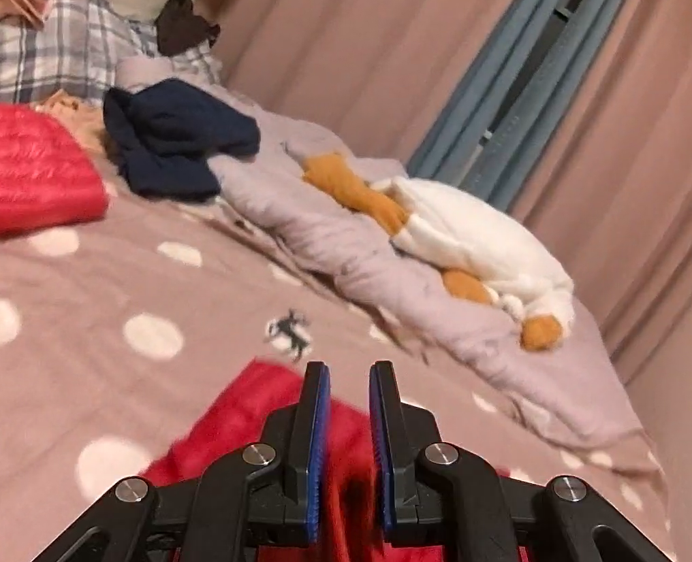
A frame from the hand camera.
- camera range to the navy garment at (177, 141) (metres): 0.670
- larger camera distance the grey quilt at (368, 250) or the spot at (546, 179): spot at (546, 179)
- the spot at (215, 307) or the spot at (641, 260) farther away: spot at (641, 260)
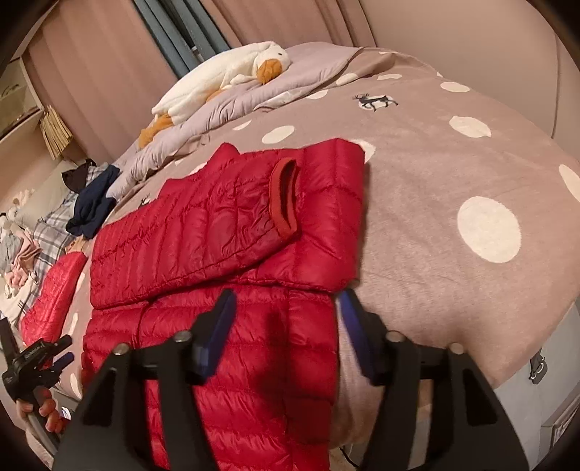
- camera range to the spotted bedspread at (453, 174) (metres): 0.169
- larger camera distance the lilac quilt at (225, 109) or the white plush goose at (221, 78): white plush goose
- the spot at (267, 318) or the cuff at (285, 198) farther away: cuff at (285, 198)
